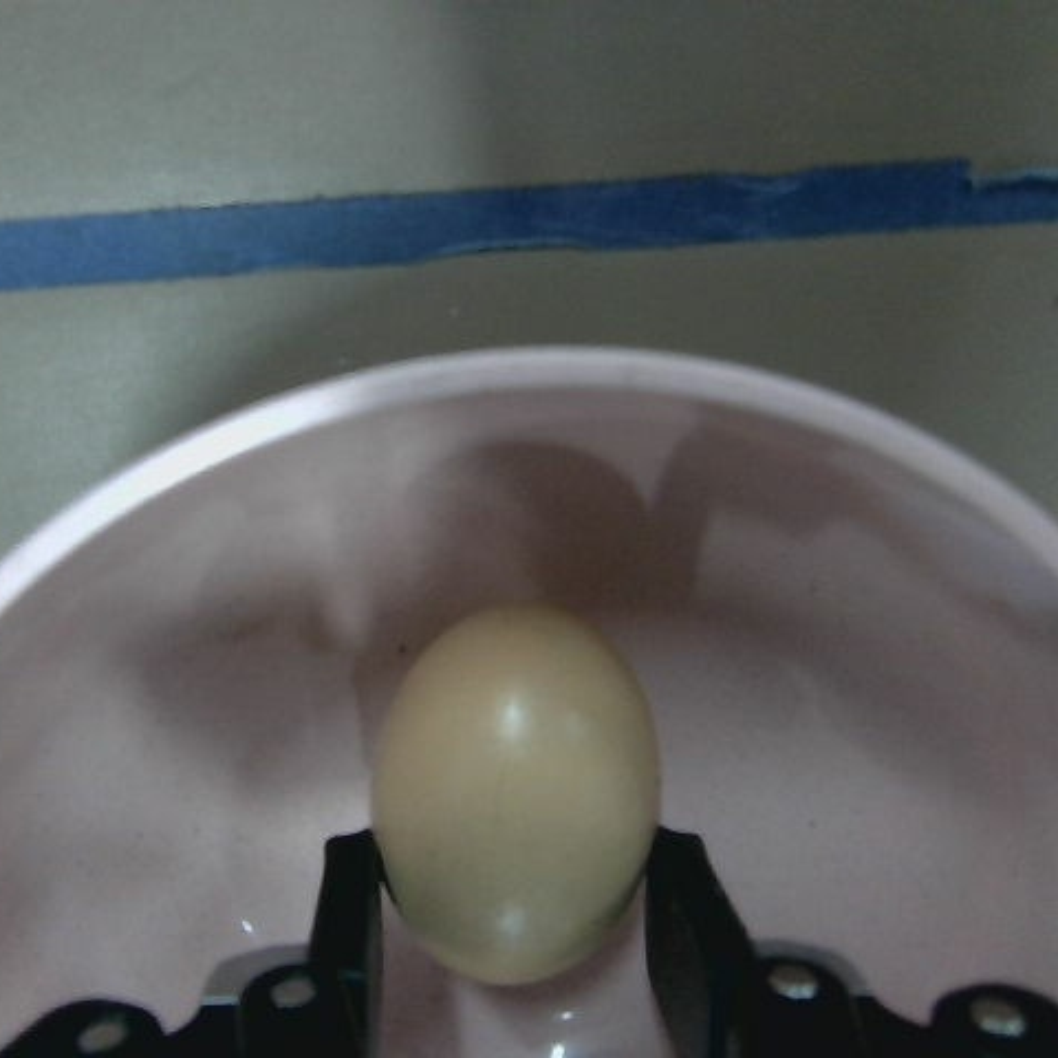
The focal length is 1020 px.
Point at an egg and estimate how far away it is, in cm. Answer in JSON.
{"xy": [516, 772], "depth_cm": 12.7}
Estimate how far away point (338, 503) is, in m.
0.135
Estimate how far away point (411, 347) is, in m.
0.156
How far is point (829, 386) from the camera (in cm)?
16.2
